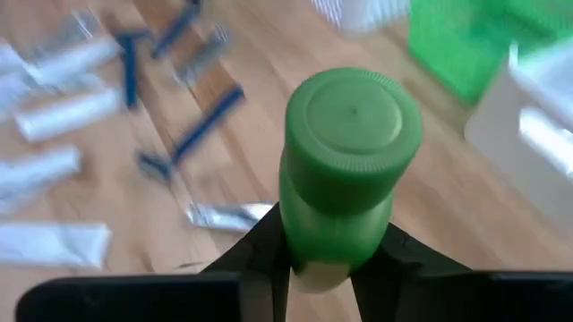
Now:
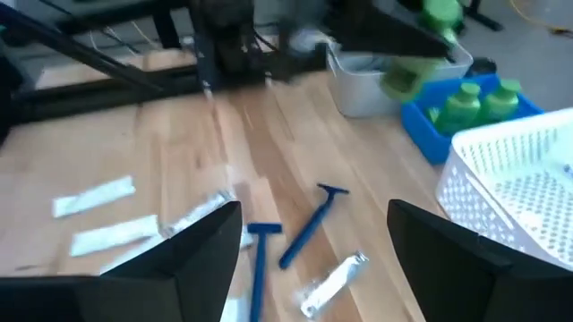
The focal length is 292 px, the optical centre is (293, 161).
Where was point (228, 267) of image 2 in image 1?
on the gripper
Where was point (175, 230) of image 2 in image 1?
[35, 55]
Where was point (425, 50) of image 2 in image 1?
moved
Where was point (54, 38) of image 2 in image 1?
out of view
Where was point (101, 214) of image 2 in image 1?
out of view
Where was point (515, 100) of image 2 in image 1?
out of view
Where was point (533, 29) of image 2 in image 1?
out of view
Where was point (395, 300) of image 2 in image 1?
[257, 64]
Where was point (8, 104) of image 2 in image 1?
out of view
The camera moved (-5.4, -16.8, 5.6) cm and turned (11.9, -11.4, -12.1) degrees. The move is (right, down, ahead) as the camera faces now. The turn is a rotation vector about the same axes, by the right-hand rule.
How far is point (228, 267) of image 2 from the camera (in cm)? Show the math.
In image 1: it moves with the camera, so can't triangulate
Depth: about 8.9 cm
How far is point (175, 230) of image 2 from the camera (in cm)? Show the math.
In image 1: (35, 55)
Lens distortion: small
Corrected for the turn = (35, 55) rotated by (-11.9, 11.4, 12.1) degrees = (151, 92)
Parallax in y = 92 - 230 = -138 px
Pixels from centre = 92 - 161 = -69 px
Depth = (focal length * move down - pixels from centre * move ahead) / parallax = (292 * (-16.8) - (-69) * 5.6) / (-138) = (-4905.6 - (-386.4)) / (-138) = -4519.2 / (-138) = 32.7 cm
